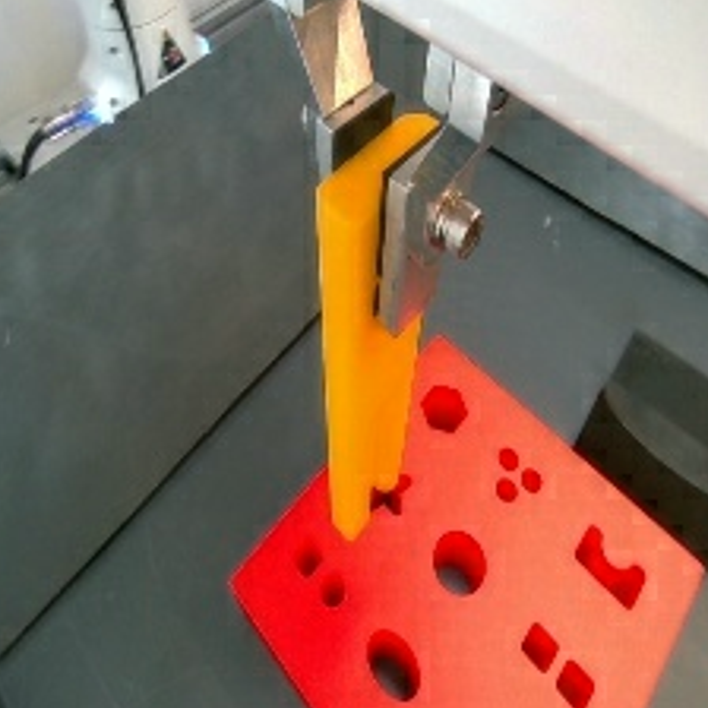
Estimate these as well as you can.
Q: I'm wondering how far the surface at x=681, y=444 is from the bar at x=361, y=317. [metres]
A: roughly 0.400 m
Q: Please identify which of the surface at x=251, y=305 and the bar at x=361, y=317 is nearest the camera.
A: the bar at x=361, y=317
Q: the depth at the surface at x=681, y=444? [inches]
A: roughly 16.7 in
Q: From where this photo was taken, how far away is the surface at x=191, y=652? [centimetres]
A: roughly 35.9 cm
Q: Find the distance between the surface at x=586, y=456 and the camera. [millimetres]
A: roughly 409 mm
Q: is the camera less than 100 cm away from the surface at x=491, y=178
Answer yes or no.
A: yes
